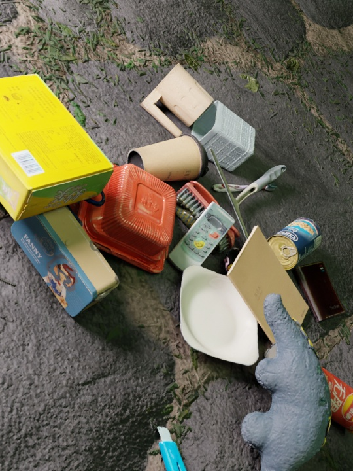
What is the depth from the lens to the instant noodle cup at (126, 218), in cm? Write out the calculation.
Opposite edges: (79, 203), (169, 246)
Actual size across the view ≈ 16.7 cm
Apparent size = sqrt((169 - 79)^2 + (246 - 203)^2) = 100 px
Focal length ≈ 600 px
Distance from the camera = focal length * actual size / apparent size = 600 * 16.7 / 100 = 100.2 cm
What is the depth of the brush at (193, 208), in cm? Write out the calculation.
Opposite edges: (180, 188), (232, 248)
Actual size across the view ≈ 14.8 cm
Apparent size = sqrt((232 - 180)^2 + (248 - 188)^2) = 79 px
Distance from the camera = focal length * actual size / apparent size = 600 * 14.8 / 79 = 112.4 cm
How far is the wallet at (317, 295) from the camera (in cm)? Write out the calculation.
Opposite edges: (307, 264), (331, 317)
Actual size across the view ≈ 12.1 cm
Apparent size = sqrt((331 - 307)^2 + (317 - 264)^2) = 58 px
Distance from the camera = focal length * actual size / apparent size = 600 * 12.1 / 58 = 125.2 cm
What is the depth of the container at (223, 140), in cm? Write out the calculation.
Opposite edges: (198, 117), (249, 157)
Actual size across the view ≈ 13.6 cm
Apparent size = sqrt((249 - 198)^2 + (157 - 117)^2) = 65 px
Distance from the camera = focal length * actual size / apparent size = 600 * 13.6 / 65 = 125.5 cm
